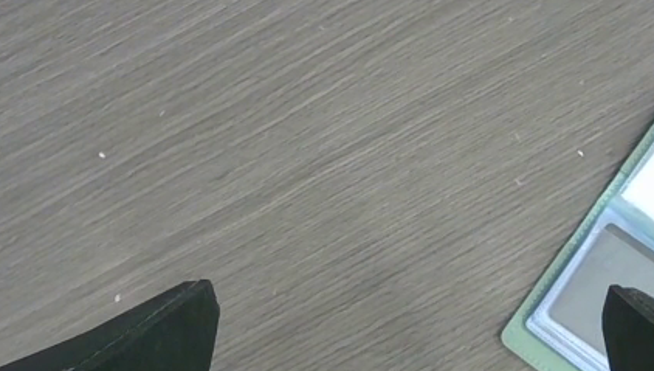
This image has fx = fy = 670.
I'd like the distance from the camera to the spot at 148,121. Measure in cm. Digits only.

35.7

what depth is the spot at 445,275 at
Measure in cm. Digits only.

31.7

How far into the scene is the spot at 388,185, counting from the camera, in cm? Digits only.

33.1

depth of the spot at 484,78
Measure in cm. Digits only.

33.4

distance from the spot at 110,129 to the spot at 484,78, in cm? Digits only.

19.2

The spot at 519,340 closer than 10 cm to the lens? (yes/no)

No.

